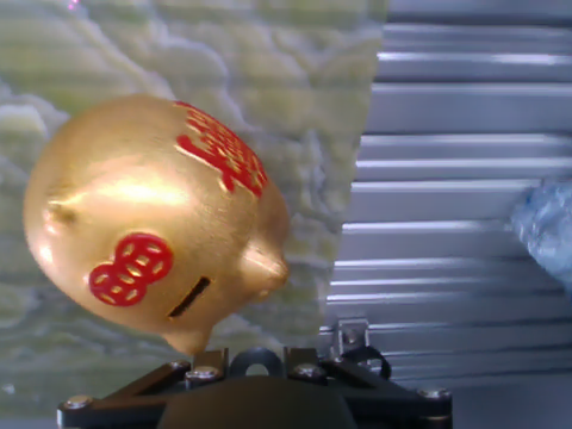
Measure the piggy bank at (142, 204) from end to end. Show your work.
Real size ≈ 13.6 cm
Endpoints: (74, 118), (230, 314)
Size in the image = √((230 - 74)² + (314 - 118)²) = 251 px
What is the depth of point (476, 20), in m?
0.346
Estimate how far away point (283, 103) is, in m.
0.357
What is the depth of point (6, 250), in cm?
39.9
